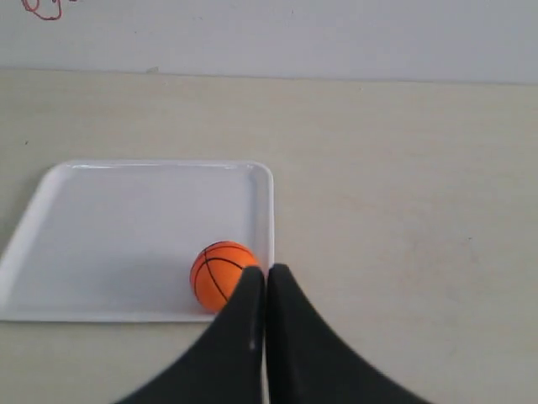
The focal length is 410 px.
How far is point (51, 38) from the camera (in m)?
0.613
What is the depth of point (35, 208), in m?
0.448
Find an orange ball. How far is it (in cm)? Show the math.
Location: (217, 268)
Edges: (196, 297), (242, 245)
Size in the image = √((242 - 196)² + (297 - 245)²) = 69 px
Actual size ≈ 5.6 cm
Depth = focal length × actual size / size in the image = 410 × 5.6 / 69 = 33.3 cm
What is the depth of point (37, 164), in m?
0.506
